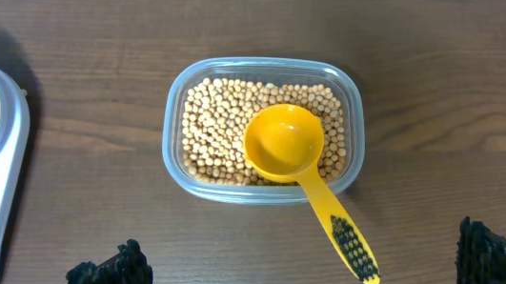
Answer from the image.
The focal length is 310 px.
Only counting the approach direction, the scale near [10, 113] is forward of the fingertip plane by 0.20 meters.
The scale is positioned to the gripper's left.
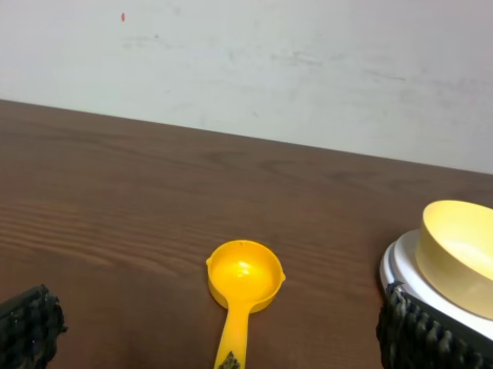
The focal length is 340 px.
Only counting the approach direction, the pale yellow bowl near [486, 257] is forward of the fingertip plane by 0.20 meters.
The bright yellow plastic scoop is positioned to the gripper's right.
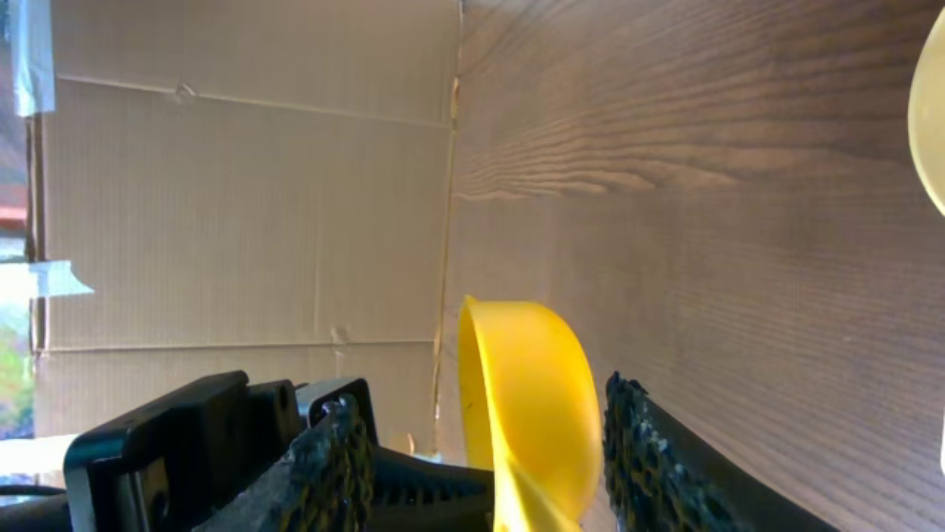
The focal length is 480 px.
Only counting the approach direction, the yellow scoop near [542, 442] is forward of the fingertip plane by 0.01 meters.
The yellow scoop near [542, 442] is positioned to the gripper's right.
